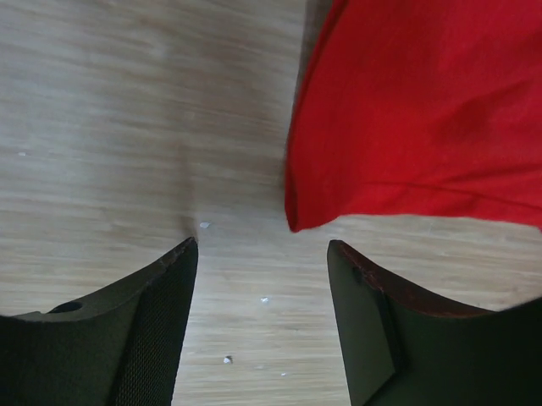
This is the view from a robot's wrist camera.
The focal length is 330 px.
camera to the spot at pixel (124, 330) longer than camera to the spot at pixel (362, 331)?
No
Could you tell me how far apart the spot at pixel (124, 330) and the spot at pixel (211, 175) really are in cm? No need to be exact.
7
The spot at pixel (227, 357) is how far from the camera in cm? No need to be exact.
20
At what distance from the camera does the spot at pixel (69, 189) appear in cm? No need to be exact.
13
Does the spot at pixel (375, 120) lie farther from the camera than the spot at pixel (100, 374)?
Yes
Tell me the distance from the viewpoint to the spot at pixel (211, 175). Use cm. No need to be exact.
14
